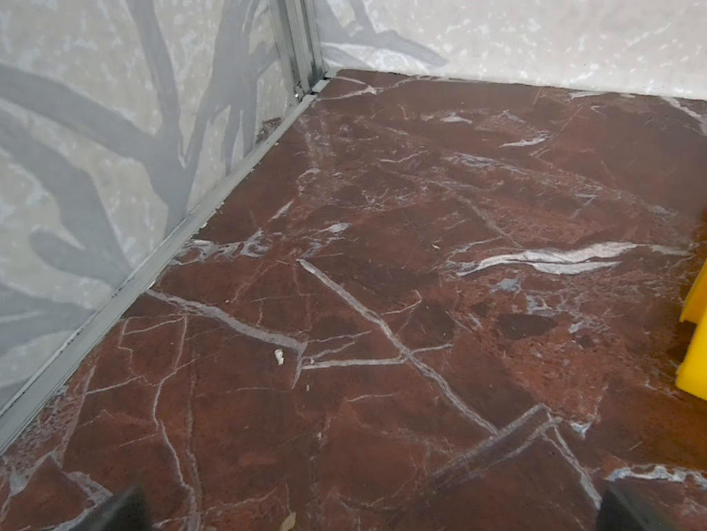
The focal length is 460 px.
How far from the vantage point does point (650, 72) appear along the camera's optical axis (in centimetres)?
37.2

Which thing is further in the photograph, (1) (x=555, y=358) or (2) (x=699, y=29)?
(2) (x=699, y=29)

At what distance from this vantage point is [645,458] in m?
0.18

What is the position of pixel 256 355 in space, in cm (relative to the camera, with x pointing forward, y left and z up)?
(23.4, 4.7, -4.1)

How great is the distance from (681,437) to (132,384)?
24.4cm

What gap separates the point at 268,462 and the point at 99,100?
0.811 feet

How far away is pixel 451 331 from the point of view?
228 mm

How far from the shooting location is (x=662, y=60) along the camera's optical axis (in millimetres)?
363

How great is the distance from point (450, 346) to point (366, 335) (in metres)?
0.04

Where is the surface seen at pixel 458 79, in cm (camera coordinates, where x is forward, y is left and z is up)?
(40.0, -9.3, 15.3)

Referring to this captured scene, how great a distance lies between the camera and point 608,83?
390 mm

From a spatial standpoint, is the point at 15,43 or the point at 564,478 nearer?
the point at 564,478

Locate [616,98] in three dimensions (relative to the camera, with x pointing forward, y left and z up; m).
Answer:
(0.349, -0.206, 0.122)

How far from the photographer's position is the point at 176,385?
22.9 centimetres

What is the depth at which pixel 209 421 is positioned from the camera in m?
0.21

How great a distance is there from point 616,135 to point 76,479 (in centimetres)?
36.6

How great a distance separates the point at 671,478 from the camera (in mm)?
171

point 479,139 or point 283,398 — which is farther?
point 479,139

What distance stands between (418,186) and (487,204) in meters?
0.05

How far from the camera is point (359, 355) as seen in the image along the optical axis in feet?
0.74

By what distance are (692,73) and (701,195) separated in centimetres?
15.5

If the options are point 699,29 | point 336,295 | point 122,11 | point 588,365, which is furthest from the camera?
point 699,29

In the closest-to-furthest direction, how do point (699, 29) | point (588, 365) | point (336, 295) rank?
point (588, 365)
point (336, 295)
point (699, 29)
